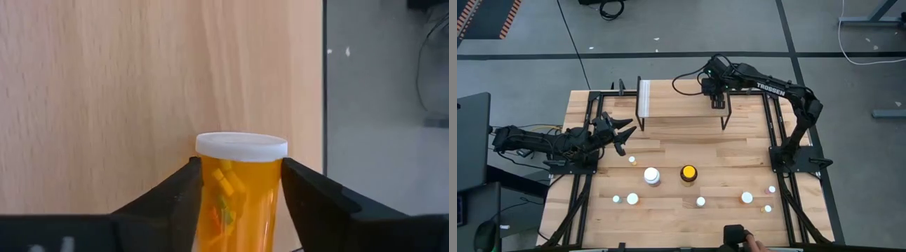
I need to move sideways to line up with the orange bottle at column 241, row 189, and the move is 0.3 centimetres left.
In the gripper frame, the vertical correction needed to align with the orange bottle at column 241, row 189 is 0.3 centimetres down.
